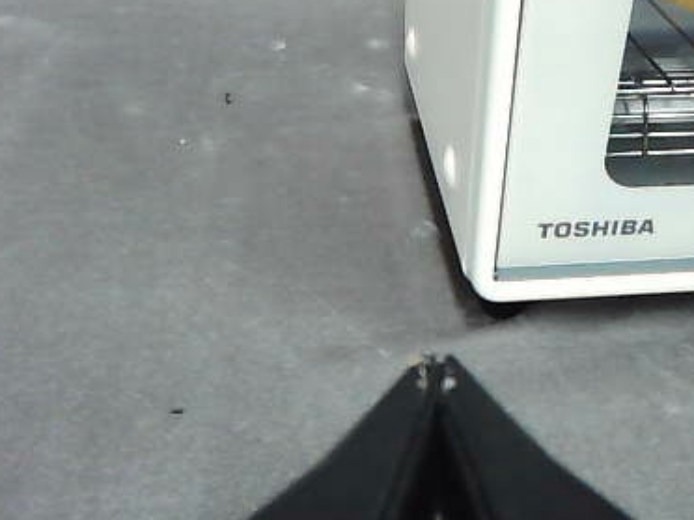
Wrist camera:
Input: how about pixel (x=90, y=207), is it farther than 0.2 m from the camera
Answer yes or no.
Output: Yes
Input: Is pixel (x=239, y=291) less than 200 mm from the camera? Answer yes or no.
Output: No
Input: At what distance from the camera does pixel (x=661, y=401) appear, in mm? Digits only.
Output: 288
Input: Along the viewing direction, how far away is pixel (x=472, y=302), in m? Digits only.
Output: 0.333
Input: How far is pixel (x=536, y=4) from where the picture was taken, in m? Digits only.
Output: 0.231
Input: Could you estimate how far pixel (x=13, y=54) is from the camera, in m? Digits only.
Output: 0.535
